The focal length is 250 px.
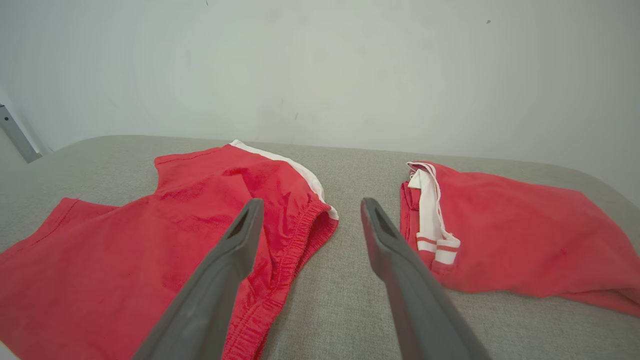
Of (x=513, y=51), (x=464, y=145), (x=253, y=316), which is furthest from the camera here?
(x=464, y=145)

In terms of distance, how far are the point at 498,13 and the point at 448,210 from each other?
411mm

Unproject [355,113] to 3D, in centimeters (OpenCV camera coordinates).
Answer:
(8.5, -14.9, 55.3)

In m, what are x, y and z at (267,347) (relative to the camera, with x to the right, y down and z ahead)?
(-0.035, 0.116, 0.168)

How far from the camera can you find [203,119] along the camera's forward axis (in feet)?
2.14

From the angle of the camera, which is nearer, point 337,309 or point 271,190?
point 337,309

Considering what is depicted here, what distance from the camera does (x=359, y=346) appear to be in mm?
167

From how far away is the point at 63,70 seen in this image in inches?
26.50

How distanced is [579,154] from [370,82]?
1.517 ft

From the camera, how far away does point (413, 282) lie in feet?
0.22

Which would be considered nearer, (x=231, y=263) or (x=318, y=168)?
(x=231, y=263)

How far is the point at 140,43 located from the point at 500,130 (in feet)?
2.77

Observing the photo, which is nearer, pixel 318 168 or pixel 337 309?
pixel 337 309

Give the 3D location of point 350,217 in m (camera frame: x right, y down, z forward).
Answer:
(0.034, 0.040, 0.259)

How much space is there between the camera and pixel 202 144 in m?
0.45

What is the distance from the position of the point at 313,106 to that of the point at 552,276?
0.49 m

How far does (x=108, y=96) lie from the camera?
0.68 metres

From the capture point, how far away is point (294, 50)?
0.51 meters

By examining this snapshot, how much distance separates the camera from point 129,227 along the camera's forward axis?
0.832 ft

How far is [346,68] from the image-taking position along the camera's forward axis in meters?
0.51

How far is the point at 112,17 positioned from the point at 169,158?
1.625 ft

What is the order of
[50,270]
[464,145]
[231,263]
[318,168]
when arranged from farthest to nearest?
1. [464,145]
2. [318,168]
3. [50,270]
4. [231,263]

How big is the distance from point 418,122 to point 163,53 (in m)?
0.62
